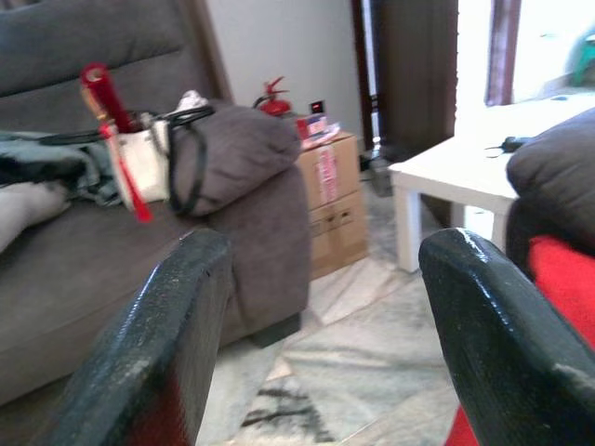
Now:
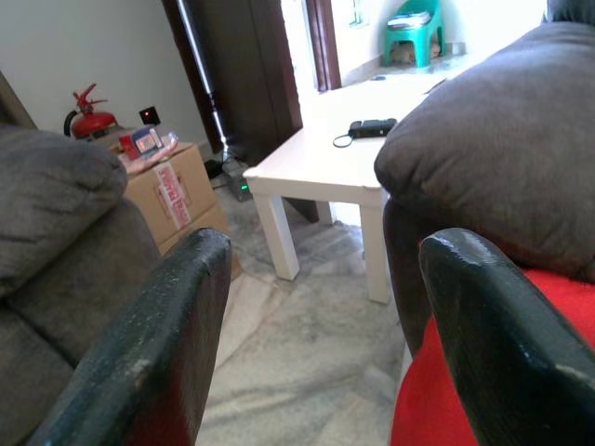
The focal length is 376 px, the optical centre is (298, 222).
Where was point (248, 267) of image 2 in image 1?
[374, 252]
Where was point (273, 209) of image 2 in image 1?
[410, 204]
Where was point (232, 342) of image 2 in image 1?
[346, 308]
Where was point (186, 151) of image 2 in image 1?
[346, 140]
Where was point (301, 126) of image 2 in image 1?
[452, 135]
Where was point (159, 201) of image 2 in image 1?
[315, 176]
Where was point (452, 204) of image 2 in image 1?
[566, 205]
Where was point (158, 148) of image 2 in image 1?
[324, 133]
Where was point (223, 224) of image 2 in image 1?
[362, 212]
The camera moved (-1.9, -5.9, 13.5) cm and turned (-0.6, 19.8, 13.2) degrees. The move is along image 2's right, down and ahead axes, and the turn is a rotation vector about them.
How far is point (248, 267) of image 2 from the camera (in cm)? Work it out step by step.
In image 1: (374, 252)
Lens distortion: small
With the camera's turn undone = (374, 252) rotated by (0.6, -19.8, -13.2) degrees = (248, 245)
Parallax in y = 245 − 267 = -22 px
Pixels from centre = 245 − 222 = 23 px
Depth = (focal length × move down − pixels from centre × move ahead) ÷ parallax = (376 × (-5.9) − 23 × 13.5) ÷ (-22) = (-2218.4 − 310.5) ÷ (-22) = -2528.9 ÷ (-22) = 115.0 cm
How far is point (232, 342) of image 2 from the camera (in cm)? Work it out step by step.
In image 1: (346, 308)
Lens distortion: small
With the camera's turn undone = (346, 308) rotated by (0.6, -19.8, -13.2) degrees = (234, 306)
Parallax in y = 306 − 342 = -36 px
Pixels from centre = 306 − 222 = 84 px
Depth = (focal length × move down − pixels from centre × move ahead) ÷ parallax = (376 × (-5.9) − 84 × 13.5) ÷ (-36) = (-2218.4 − 1134) ÷ (-36) = -3352.4 ÷ (-36) = 93.1 cm
